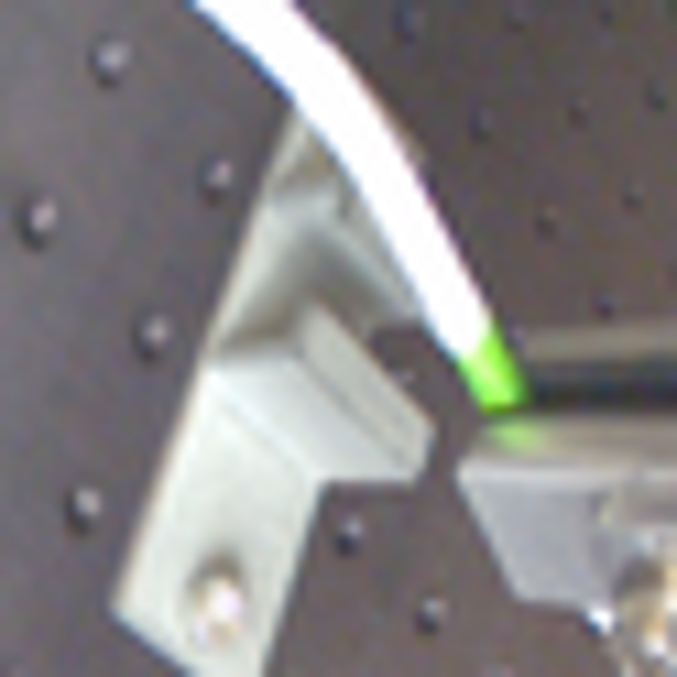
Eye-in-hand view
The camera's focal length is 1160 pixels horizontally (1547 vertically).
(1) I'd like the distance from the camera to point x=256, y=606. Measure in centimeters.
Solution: Roughly 19.5 cm
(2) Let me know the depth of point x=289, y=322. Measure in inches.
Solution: Roughly 7.0 in
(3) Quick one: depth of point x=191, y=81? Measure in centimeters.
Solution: Roughly 19.6 cm
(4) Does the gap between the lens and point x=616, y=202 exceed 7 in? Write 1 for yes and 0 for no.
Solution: 1
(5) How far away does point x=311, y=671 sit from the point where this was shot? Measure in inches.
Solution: Roughly 8.1 in
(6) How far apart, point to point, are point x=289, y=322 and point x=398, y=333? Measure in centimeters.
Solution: Roughly 5.1 cm
